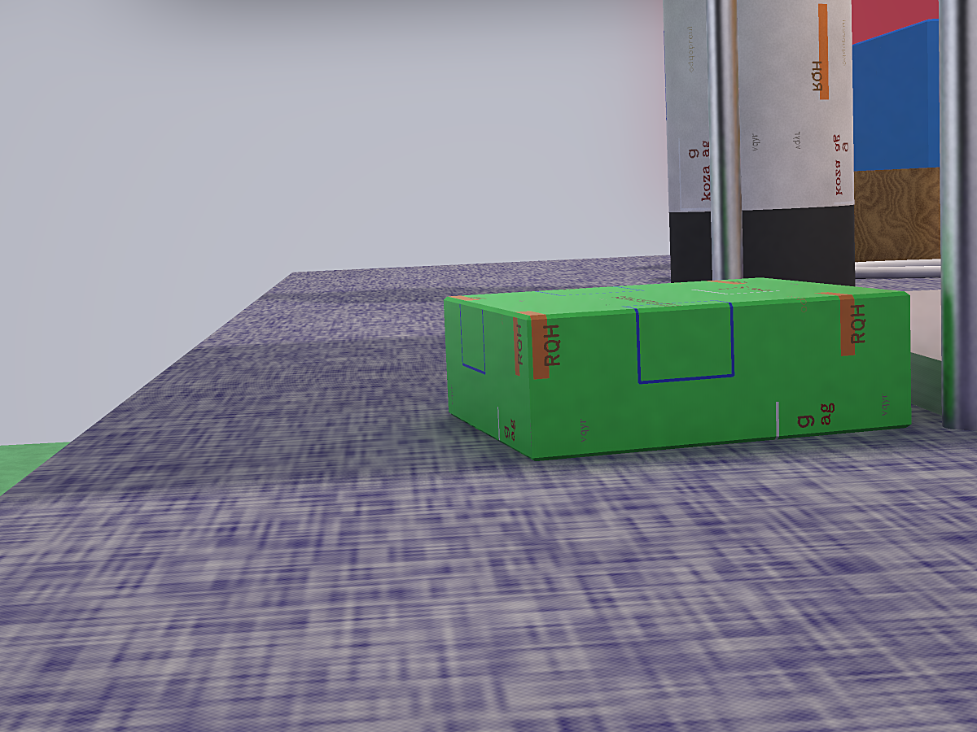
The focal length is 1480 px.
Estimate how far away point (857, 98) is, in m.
2.645
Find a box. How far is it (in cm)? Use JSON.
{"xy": [677, 364], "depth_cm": 29.2}
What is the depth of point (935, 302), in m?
0.471
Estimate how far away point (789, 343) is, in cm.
29.8
